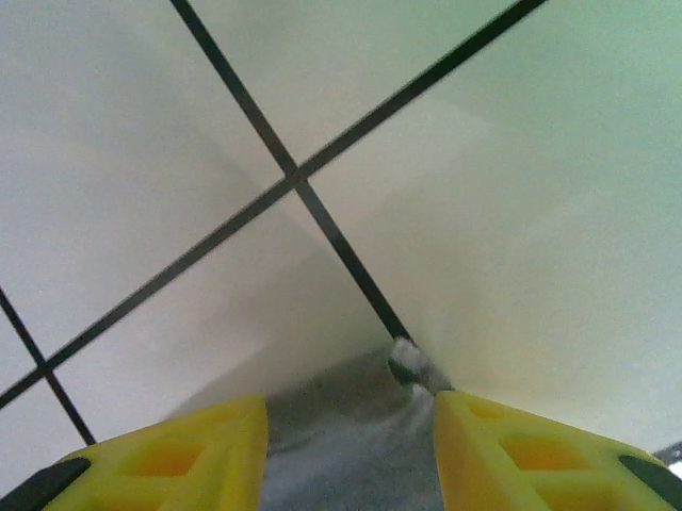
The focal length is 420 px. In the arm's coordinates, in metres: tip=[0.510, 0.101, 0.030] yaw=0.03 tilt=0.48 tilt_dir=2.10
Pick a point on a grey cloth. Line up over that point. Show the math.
Grey cloth: pixel (352, 447)
Going straight down, the gripper lands at: (362, 394)
Offset right in the image ~ -0.003 m
Offset up in the image ~ -0.015 m
Image right, in the arm's axes = (cos(yaw), sin(yaw)) = (cos(0.03), sin(0.03)) = (1.000, 0.030)
Image up, in the arm's axes = (-sin(yaw), cos(yaw)) = (-0.030, 1.000)
Move = offset right * image right + offset up * image up = -0.003 * (1.000, 0.030) + (-0.015) * (-0.030, 1.000) = (-0.003, -0.015) m
Goal = tip + move = (0.510, 0.101) + (-0.003, -0.015) = (0.507, 0.086) m
Distance to move = sqrt((-0.003)**2 + (-0.015)**2) = 0.015 m
Already lined up (within 0.02 m)? 0.015 < 0.02, so yes
